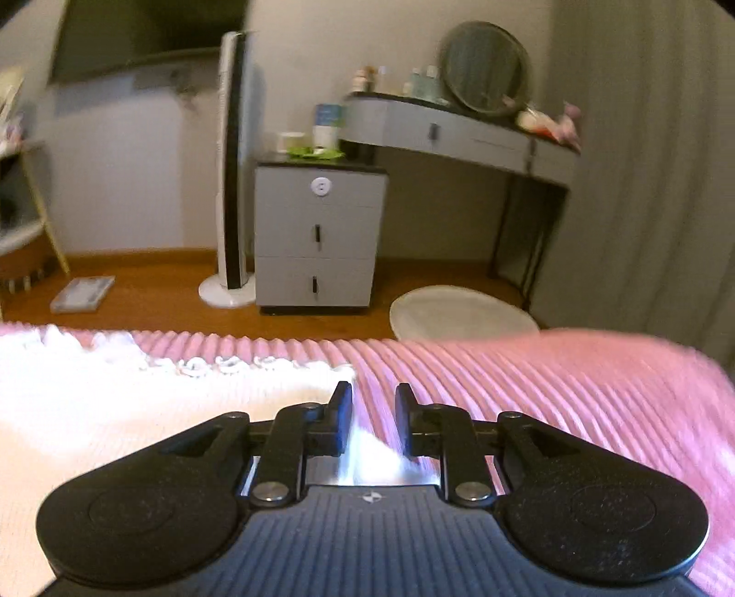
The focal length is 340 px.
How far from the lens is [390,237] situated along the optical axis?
4.961ft

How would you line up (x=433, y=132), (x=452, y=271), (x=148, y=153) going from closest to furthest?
(x=433, y=132) → (x=148, y=153) → (x=452, y=271)

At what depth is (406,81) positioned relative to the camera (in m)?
1.115

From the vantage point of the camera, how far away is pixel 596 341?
263 mm

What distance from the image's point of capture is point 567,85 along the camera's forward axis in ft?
3.382

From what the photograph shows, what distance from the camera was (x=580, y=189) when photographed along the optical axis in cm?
104.3

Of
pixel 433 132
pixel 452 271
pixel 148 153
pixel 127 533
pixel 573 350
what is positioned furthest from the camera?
pixel 452 271

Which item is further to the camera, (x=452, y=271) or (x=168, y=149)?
(x=452, y=271)

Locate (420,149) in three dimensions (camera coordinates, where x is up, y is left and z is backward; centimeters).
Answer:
(49.4, -14.6, -96.2)

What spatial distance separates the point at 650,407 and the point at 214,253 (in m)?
1.580

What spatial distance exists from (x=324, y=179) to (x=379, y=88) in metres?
0.528

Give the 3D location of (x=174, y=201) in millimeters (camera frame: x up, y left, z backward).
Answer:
(481, 868, -1264)

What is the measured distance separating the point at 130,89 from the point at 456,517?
1.689m

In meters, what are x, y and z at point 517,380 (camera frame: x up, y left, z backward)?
(-0.046, -0.097, -0.213)

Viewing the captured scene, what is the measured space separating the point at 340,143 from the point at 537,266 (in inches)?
37.15

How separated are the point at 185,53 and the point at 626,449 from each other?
1591 mm

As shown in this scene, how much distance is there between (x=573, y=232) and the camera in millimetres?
1099

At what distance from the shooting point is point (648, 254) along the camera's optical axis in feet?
2.544

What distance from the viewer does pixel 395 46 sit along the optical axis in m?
1.039

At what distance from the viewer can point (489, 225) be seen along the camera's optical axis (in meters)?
1.553

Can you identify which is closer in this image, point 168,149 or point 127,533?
point 127,533

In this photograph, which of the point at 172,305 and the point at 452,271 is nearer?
the point at 172,305

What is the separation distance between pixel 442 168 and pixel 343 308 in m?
0.734
